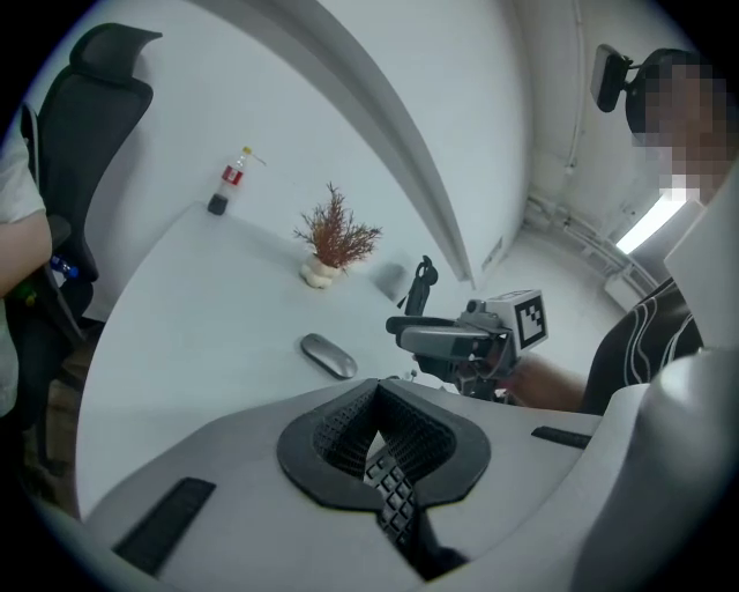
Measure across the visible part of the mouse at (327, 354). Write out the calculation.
True size ≈ 10.1 cm
Edges: (305, 337), (353, 375)
Size in the image = √((353 − 305)² + (375 − 337)²) = 61 px
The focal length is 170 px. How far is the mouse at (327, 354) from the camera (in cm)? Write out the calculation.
Distance = focal length × true size ÷ size in the image = 170 × 10.1 ÷ 61 = 28.1 cm
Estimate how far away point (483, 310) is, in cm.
20.3
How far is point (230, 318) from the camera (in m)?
0.21
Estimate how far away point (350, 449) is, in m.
0.07
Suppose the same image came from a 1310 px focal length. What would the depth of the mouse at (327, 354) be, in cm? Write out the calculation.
Distance = focal length × true size ÷ size in the image = 1310 × 10.1 ÷ 61 = 216.9 cm
